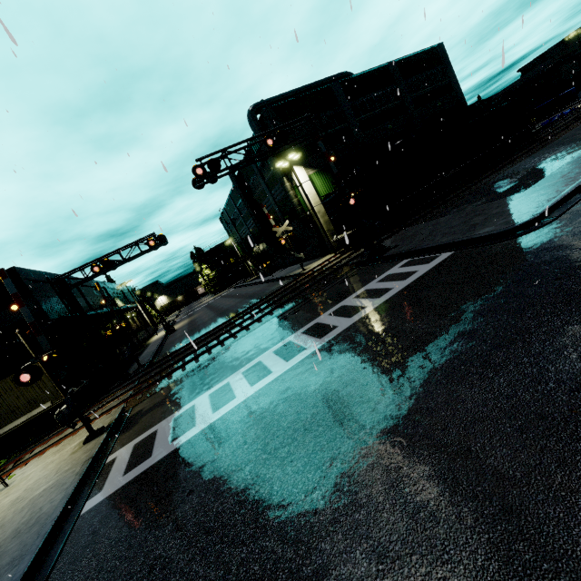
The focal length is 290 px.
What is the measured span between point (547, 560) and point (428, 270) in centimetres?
951

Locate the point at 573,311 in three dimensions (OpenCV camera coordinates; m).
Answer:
(5.04, 0.38, 5.18)

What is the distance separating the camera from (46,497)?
343 inches

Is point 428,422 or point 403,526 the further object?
point 428,422

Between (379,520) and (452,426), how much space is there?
5.52ft

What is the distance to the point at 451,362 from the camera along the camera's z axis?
5562mm

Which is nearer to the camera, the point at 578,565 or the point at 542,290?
the point at 578,565

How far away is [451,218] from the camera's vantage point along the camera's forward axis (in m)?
16.4

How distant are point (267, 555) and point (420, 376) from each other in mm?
3835

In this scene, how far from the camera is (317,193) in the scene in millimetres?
28594

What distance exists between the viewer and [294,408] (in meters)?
6.85

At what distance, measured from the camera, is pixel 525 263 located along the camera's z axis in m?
7.72

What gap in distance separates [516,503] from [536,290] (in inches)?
196

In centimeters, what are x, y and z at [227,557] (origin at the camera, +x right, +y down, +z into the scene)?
(-90, 381, 414)

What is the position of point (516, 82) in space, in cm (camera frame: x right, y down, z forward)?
(5307, -4881, 6806)

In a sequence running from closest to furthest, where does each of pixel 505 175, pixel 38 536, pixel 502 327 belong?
pixel 502 327 < pixel 38 536 < pixel 505 175

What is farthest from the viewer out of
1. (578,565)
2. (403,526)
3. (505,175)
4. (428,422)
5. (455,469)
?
(505,175)

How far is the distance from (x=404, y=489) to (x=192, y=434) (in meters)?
6.49

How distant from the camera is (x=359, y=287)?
1380 cm

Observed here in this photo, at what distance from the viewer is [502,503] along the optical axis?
3.09 metres

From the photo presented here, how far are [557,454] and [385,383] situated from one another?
116 inches

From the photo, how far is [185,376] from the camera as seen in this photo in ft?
48.9

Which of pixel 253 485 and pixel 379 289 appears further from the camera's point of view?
pixel 379 289
